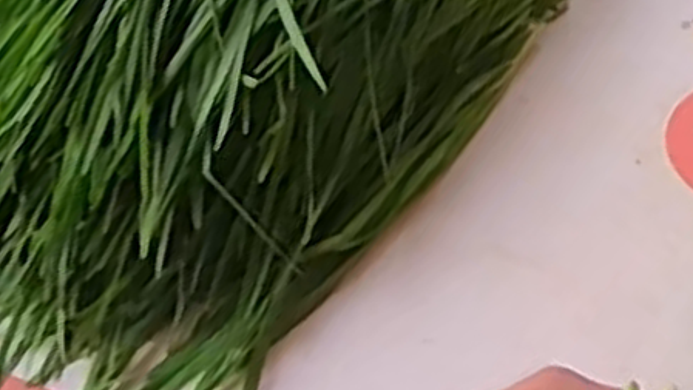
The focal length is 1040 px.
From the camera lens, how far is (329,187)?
22.09 inches

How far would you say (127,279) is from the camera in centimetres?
54.4

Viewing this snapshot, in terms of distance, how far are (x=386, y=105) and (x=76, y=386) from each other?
209 millimetres

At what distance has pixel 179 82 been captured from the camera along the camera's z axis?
0.552m

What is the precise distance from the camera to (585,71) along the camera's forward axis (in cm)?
62.2

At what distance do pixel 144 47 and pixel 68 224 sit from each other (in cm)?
9.8

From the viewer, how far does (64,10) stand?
1.934 ft

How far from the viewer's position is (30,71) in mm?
581

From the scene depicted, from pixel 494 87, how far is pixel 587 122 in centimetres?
6.0

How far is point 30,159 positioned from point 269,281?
139 millimetres

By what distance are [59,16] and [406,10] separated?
0.614 feet

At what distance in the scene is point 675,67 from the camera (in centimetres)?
61.4

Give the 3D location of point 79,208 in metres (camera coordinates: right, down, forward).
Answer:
(-0.130, 0.006, 0.545)

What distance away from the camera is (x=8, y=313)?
21.96 inches

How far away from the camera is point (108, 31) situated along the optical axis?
57.0 cm

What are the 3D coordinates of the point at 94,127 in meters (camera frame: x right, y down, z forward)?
(-0.124, -0.035, 0.548)

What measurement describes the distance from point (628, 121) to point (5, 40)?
1.147 ft

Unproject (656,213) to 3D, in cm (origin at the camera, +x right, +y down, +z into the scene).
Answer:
(16.9, 1.1, 55.1)
